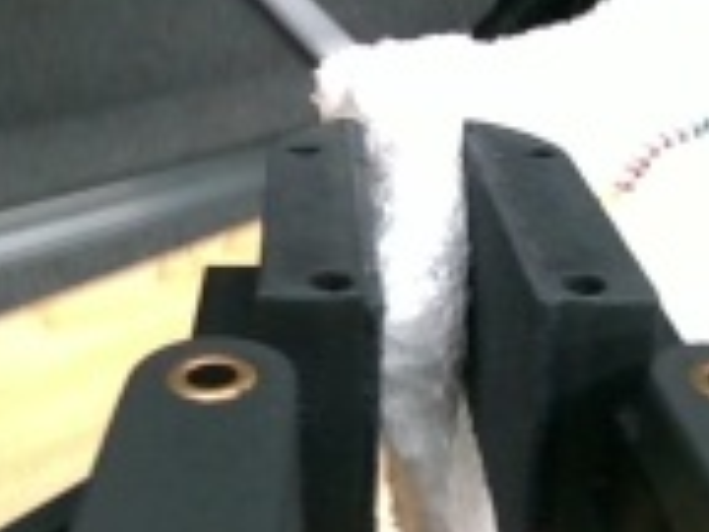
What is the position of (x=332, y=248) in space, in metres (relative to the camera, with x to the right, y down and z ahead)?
(-0.002, -0.001, 0.084)

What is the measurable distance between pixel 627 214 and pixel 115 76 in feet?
4.802

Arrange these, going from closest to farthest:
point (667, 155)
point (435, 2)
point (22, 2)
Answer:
point (667, 155), point (22, 2), point (435, 2)

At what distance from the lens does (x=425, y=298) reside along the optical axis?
0.095 meters

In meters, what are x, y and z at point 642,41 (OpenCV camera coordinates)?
(0.035, -0.028, 0.131)

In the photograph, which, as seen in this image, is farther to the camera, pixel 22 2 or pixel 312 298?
pixel 22 2

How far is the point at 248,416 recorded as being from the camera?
0.068 meters

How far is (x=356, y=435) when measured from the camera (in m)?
0.081

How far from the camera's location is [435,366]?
0.094 m

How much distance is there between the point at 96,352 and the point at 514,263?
30.5cm

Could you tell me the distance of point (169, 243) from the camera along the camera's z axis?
130.1 cm

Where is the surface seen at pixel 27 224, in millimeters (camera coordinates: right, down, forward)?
(-397, -52, 1279)

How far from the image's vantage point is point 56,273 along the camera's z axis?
123.7 centimetres

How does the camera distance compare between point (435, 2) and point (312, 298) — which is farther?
point (435, 2)

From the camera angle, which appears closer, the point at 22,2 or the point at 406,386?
the point at 406,386

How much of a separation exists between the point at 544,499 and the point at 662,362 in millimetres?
15

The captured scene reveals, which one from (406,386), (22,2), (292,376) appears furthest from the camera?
(22,2)

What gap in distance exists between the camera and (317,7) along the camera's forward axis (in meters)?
1.669

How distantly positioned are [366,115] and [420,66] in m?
0.012

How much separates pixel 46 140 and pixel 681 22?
1.337 metres

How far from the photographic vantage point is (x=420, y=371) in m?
0.094

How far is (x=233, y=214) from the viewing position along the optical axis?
4.426ft

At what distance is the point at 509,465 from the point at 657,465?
1.5 cm
